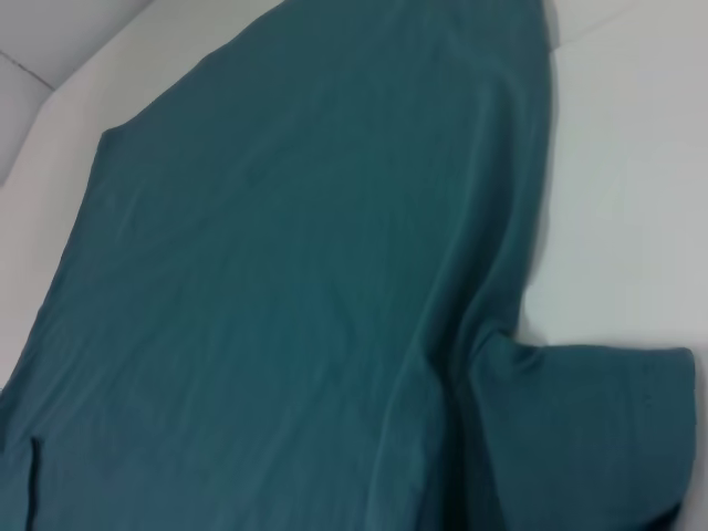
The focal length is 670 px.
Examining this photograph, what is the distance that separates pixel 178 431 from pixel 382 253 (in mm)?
161

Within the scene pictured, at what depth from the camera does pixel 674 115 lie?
275 mm

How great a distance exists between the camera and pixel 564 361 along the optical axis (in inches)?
9.71

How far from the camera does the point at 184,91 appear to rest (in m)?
0.697

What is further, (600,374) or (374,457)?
(374,457)

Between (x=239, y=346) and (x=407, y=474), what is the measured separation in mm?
159

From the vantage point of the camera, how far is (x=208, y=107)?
62.5 centimetres

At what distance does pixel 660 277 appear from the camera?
24.3 cm

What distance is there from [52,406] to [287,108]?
289 mm

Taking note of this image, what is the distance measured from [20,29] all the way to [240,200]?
2.561 ft

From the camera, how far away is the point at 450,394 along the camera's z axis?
0.887 feet

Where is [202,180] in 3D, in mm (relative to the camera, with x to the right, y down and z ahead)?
(-130, -72, 552)

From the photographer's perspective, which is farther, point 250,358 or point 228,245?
point 228,245

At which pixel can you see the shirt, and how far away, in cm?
[277, 277], 40.4 cm

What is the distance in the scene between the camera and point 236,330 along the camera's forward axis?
40.4cm

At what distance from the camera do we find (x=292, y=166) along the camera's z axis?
0.464 m

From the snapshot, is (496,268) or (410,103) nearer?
(496,268)

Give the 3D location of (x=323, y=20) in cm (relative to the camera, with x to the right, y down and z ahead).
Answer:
(-3.0, -20.3, 55.2)
